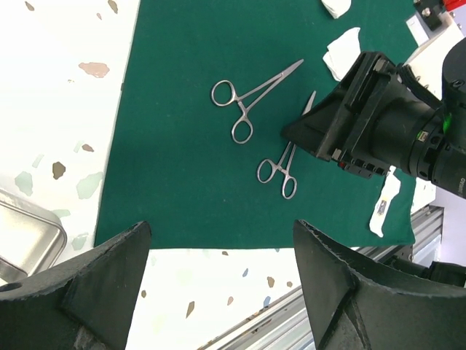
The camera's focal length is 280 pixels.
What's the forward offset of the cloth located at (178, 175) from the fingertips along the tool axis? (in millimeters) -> 97 millimeters
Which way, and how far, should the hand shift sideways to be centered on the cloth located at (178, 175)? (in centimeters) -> Left by 4.6 centimeters
